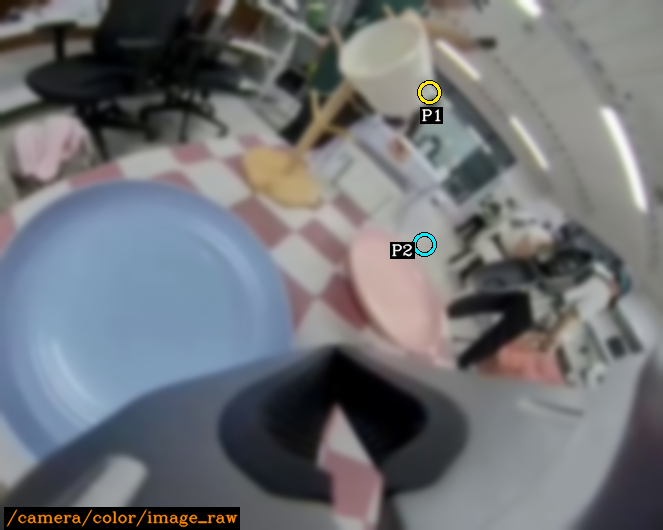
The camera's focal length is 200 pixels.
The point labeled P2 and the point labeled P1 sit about 2.89 metres from each other.
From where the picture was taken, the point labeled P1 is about 0.18 metres away.
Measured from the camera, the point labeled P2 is 2.80 metres away.
